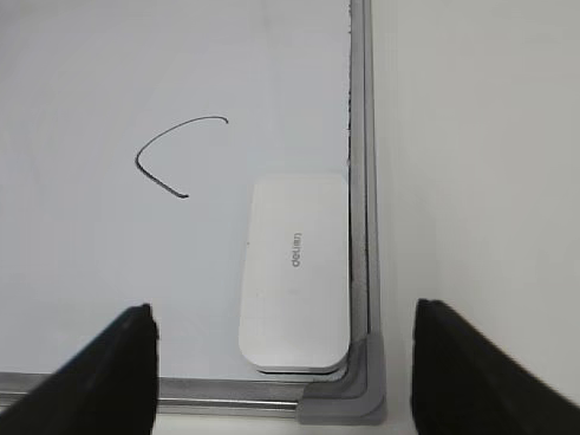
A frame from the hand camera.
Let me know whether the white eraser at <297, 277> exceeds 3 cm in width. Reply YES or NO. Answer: YES.
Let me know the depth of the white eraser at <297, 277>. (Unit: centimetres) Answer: 36 cm.
